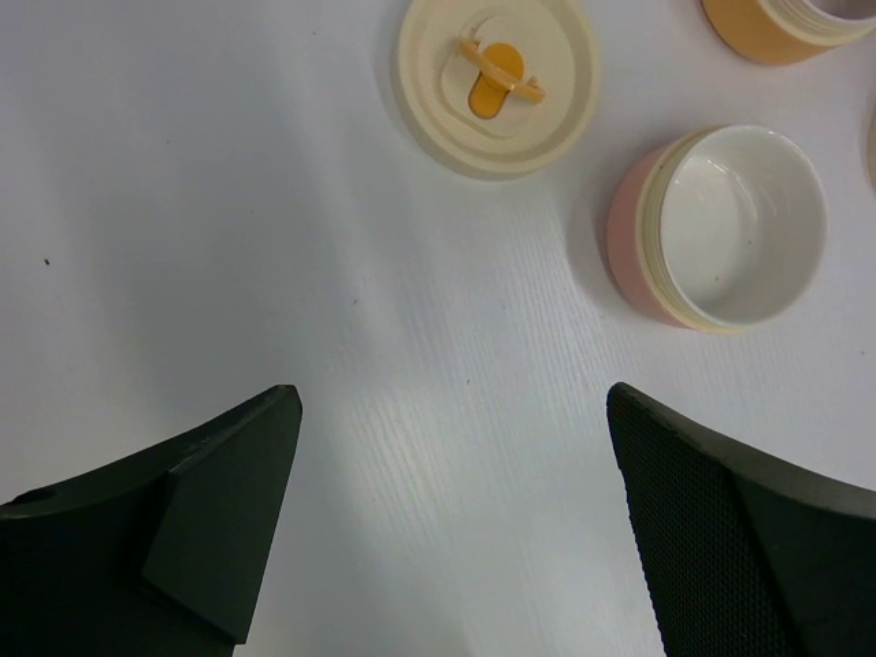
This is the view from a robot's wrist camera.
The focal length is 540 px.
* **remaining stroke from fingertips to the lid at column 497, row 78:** 7.2in.
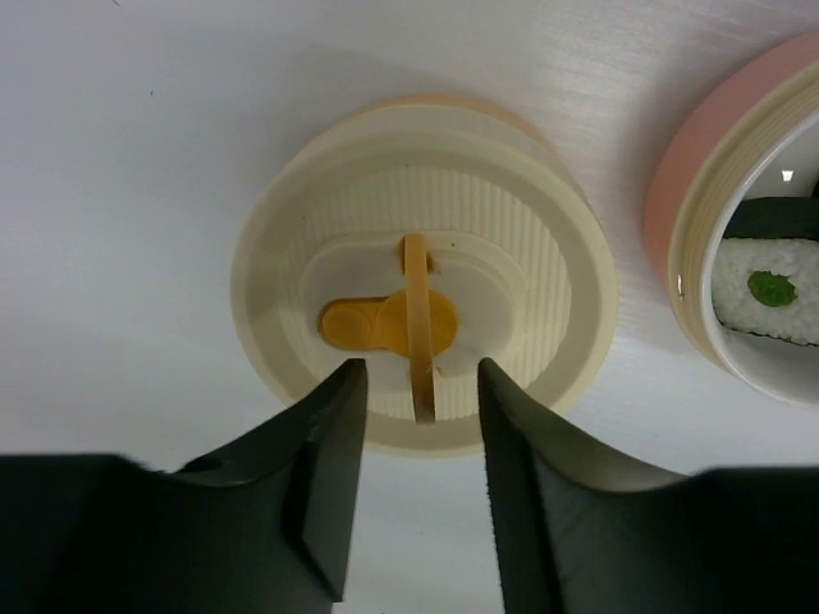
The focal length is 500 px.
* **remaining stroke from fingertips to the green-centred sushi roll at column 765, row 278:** 1.0in.
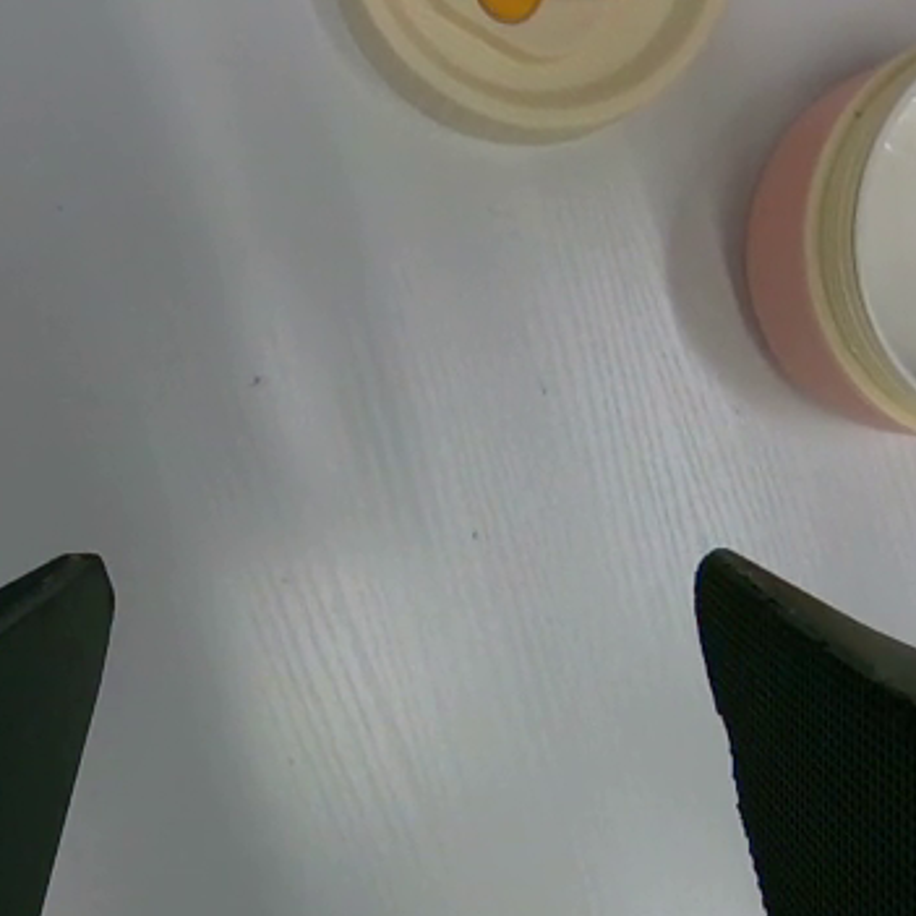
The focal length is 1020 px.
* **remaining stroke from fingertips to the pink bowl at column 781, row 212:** 6.2in.
